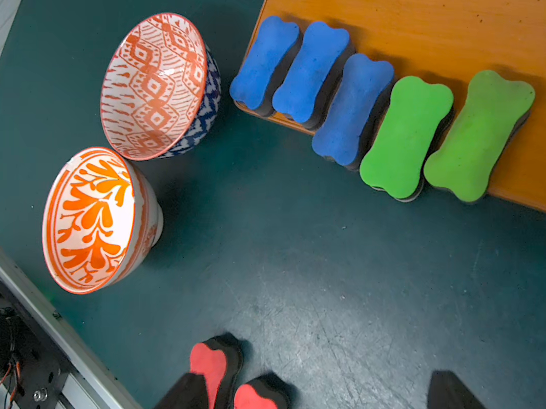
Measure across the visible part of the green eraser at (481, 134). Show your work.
Real size ≈ 3.1 cm
Edges: (455, 120), (504, 147)
Size in the image = √((504 − 455)² + (147 − 120)²) = 56 px
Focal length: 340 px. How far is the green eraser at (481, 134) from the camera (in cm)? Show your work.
Depth = focal length × real size ÷ size in the image = 340 × 3.1 ÷ 56 = 18.8 cm
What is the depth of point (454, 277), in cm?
22.4
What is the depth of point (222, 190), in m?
0.309
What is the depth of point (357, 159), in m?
0.237
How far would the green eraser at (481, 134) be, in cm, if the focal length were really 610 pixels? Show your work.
Depth = focal length × real size ÷ size in the image = 610 × 3.1 ÷ 56 = 33.8 cm
